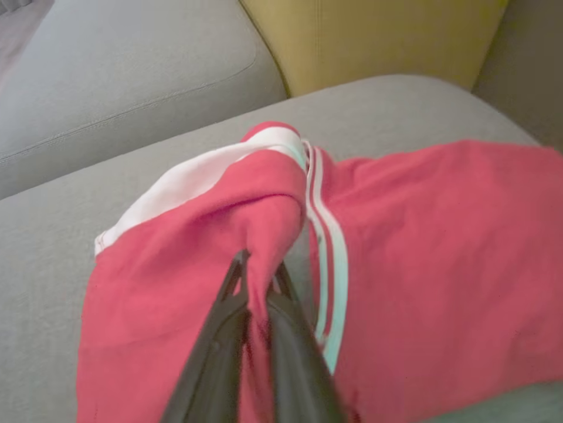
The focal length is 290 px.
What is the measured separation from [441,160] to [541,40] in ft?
1.222

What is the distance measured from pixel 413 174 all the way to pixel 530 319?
0.115 metres

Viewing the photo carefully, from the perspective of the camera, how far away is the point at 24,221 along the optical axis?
0.261m

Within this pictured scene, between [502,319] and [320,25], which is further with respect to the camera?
[320,25]

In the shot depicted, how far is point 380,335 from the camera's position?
0.154 meters

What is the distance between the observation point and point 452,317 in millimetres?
162

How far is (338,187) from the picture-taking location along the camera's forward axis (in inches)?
8.77

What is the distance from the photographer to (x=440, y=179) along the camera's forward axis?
0.730 ft

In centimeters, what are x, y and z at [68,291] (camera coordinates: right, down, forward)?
(-16.4, 6.1, 20.2)

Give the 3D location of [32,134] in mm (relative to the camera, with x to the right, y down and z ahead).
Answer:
(-406, -127, 438)

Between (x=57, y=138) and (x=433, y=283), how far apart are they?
545 millimetres

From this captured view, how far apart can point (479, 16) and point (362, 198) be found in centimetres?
39.5

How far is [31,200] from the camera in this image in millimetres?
286

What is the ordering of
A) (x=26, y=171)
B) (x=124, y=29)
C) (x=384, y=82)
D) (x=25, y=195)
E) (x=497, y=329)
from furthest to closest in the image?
(x=124, y=29)
(x=26, y=171)
(x=384, y=82)
(x=25, y=195)
(x=497, y=329)

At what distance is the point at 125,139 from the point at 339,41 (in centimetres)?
34.9

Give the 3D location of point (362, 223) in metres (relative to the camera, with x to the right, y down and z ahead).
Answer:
(0.053, 0.008, 0.194)

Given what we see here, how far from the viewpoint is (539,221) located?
0.193 meters

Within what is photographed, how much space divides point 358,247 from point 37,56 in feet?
2.590

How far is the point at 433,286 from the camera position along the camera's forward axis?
17.3 cm

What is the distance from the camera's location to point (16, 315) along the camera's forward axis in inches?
7.58

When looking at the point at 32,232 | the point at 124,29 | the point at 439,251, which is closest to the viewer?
the point at 439,251

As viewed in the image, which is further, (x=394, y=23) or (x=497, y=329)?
(x=394, y=23)

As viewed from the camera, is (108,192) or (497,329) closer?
(497,329)
